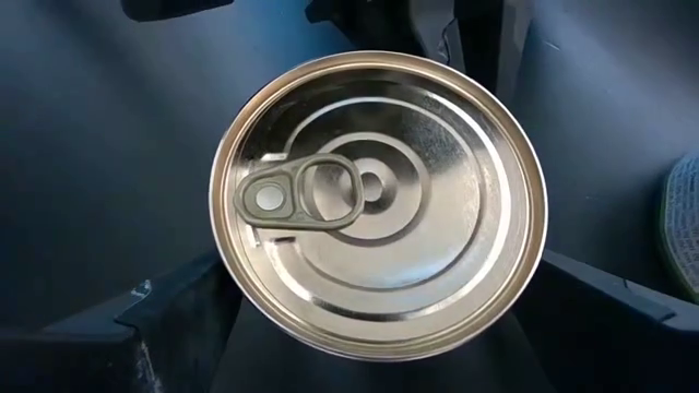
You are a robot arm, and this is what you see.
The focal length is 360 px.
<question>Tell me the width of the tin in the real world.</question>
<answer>Roughly 8.2 cm.</answer>
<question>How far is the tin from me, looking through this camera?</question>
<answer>Depth: 9.4 cm.</answer>
